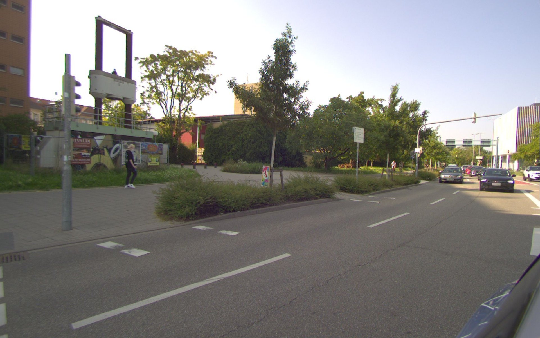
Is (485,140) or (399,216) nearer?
(399,216)

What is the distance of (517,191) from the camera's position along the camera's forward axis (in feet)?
54.5

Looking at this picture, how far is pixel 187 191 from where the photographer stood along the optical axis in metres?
6.85

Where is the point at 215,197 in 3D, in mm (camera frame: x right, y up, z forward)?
(-1380, -844, 7617)

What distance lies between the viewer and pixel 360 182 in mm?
14603

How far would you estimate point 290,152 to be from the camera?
3700 cm

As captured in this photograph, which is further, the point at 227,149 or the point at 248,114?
the point at 227,149

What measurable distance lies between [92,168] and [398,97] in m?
18.6

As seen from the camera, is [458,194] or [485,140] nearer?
[458,194]

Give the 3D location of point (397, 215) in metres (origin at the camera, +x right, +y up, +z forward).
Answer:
(3.83, -1.39, 8.15)

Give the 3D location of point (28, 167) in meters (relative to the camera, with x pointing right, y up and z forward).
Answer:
(-10.75, -0.09, 12.63)

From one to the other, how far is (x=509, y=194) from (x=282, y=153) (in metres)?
24.0

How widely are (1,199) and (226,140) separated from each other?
28.6 m

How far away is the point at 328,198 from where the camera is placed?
11186 mm

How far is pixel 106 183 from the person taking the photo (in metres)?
11.8

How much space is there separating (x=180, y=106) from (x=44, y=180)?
34.3 metres

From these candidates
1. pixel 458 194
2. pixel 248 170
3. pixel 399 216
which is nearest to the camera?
pixel 399 216

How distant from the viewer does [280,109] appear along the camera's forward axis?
1020 centimetres

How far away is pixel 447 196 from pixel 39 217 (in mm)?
15740

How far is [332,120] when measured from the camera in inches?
1086

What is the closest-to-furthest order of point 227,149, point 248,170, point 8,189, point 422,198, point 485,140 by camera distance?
1. point 8,189
2. point 422,198
3. point 248,170
4. point 227,149
5. point 485,140

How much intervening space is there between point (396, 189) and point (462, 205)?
6818mm

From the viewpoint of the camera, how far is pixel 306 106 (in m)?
9.97
